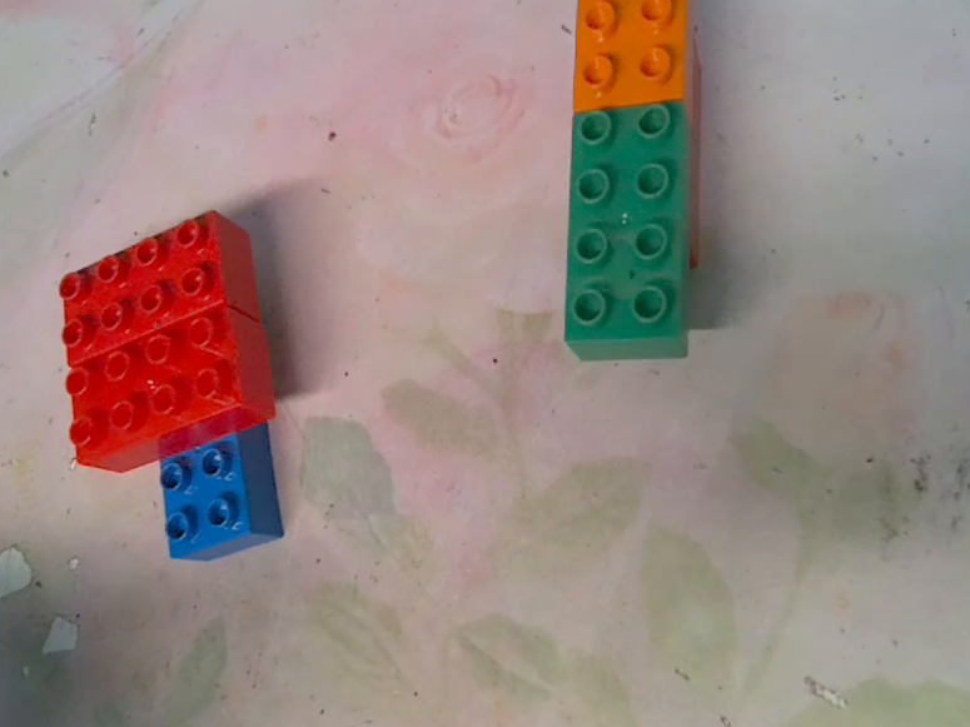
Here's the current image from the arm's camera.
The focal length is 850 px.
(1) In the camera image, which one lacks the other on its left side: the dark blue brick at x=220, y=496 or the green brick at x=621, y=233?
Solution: the dark blue brick
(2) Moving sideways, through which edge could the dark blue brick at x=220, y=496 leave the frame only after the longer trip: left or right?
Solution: right
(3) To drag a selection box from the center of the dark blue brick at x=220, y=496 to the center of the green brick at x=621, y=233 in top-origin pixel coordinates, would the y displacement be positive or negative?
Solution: negative
